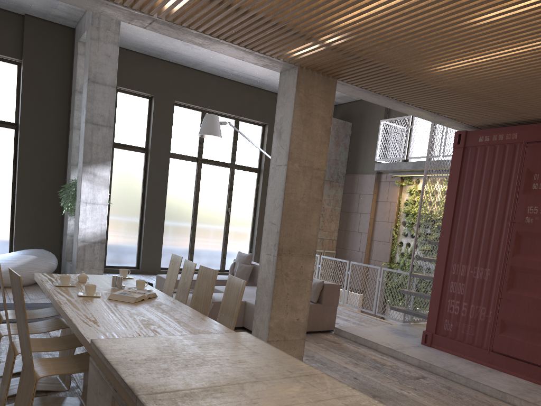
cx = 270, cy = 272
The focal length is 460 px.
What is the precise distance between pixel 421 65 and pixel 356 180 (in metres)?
8.15

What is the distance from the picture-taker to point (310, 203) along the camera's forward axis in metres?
5.06

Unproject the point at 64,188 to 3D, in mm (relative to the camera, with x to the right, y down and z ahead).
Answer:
(-4023, -1649, 9058)

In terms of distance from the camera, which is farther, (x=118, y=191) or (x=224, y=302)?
(x=118, y=191)

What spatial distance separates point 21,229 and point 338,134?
26.5 feet

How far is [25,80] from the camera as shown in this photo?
921 cm

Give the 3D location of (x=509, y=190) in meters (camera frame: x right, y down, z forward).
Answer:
(3.04, -1.05, 5.89)

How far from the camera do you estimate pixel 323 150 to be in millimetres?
5039

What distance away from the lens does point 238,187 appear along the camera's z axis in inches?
501

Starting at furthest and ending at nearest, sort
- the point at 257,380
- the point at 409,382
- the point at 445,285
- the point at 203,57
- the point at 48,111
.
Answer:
1. the point at 203,57
2. the point at 48,111
3. the point at 445,285
4. the point at 409,382
5. the point at 257,380

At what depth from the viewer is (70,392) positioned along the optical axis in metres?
4.05

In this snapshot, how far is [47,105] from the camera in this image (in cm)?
948

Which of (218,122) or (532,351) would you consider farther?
(218,122)

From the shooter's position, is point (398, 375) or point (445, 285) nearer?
point (398, 375)

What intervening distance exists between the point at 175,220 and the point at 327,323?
605cm

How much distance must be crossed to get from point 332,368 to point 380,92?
10.7 feet

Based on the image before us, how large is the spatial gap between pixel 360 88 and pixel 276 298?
254 cm

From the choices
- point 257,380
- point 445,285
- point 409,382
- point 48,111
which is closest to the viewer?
point 257,380

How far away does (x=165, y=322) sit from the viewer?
332cm

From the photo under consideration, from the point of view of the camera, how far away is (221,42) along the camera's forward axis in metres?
4.29

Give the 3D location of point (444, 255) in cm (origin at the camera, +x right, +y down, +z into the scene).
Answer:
(249, -25, 664)

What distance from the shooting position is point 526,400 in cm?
488

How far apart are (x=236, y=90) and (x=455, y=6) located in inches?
378
